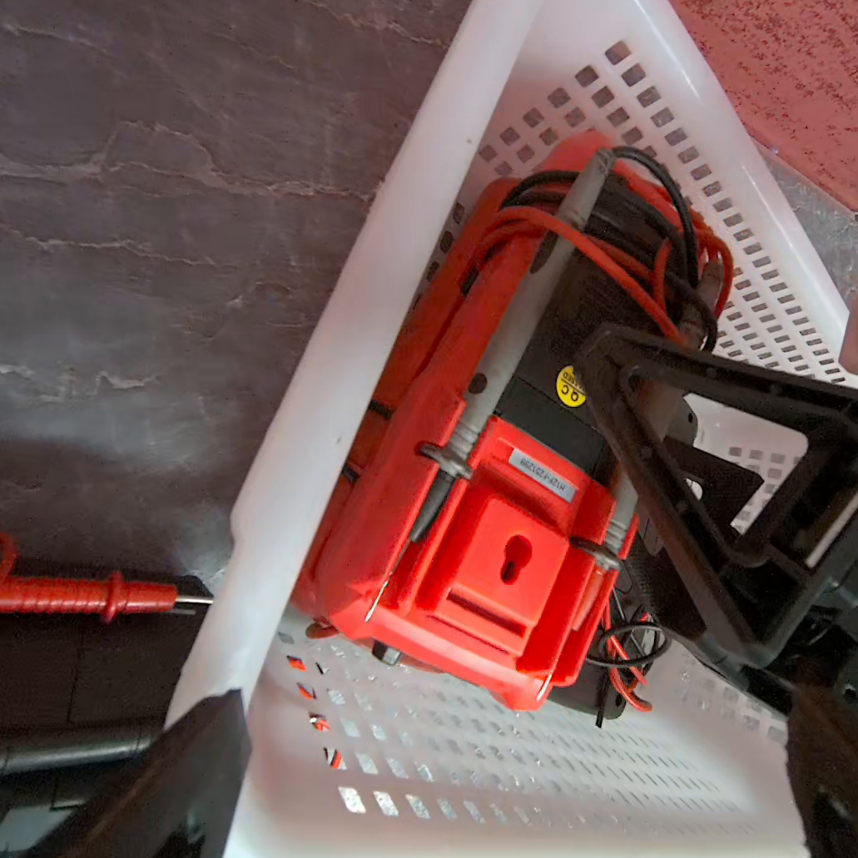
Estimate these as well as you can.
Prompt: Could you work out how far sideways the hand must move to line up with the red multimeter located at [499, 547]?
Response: 0.004 m to the left

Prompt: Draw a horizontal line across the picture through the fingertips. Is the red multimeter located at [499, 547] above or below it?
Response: above

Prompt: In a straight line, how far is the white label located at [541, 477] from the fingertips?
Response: 0.082 m

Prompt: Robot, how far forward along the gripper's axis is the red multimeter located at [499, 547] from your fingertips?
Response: 0.061 m

